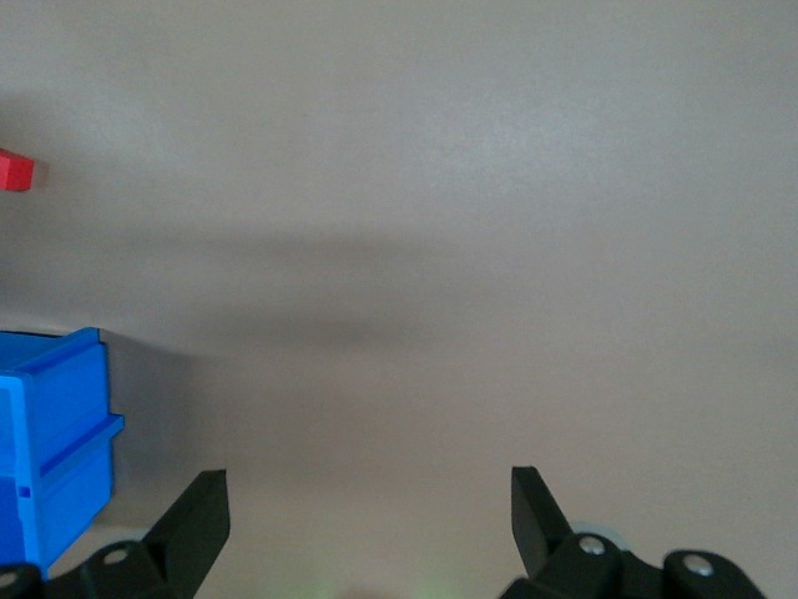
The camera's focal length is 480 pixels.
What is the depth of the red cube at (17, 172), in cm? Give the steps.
Actual size ≈ 4.0 cm
Endpoints: (17, 155), (17, 191)
Size in the image = 191 − 155 = 36 px
Distance = focal length × actual size / size in the image = 480 × 4.0 / 36 = 53.3 cm
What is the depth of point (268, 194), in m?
0.540
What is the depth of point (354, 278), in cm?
55.7
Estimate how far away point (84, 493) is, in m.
0.576
